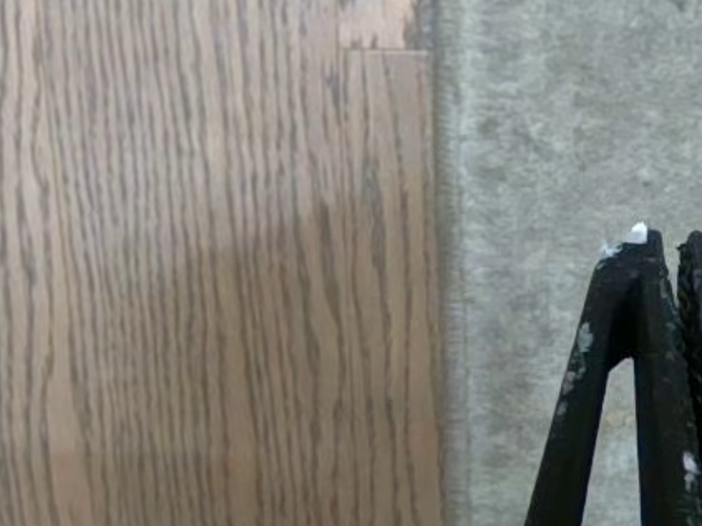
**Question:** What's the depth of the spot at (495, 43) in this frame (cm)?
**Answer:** About 44.8 cm from the camera.

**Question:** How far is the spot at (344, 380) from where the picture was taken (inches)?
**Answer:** Somewhere near 20.0 in.

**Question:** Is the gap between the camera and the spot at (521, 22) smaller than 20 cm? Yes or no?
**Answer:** No.

